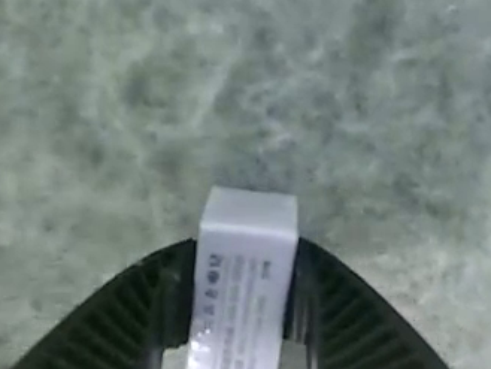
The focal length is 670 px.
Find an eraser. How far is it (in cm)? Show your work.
Location: (238, 311)
Edge pixels: (188, 348), (280, 358)
Size in the image = √((280 - 188)² + (358 - 348)²) = 93 px
Actual size ≈ 1.6 cm
Depth = focal length · actual size / size in the image = 670 · 1.6 / 93 = 11.5 cm
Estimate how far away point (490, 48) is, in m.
0.114
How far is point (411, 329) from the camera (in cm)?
10.2
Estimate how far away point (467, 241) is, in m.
0.128
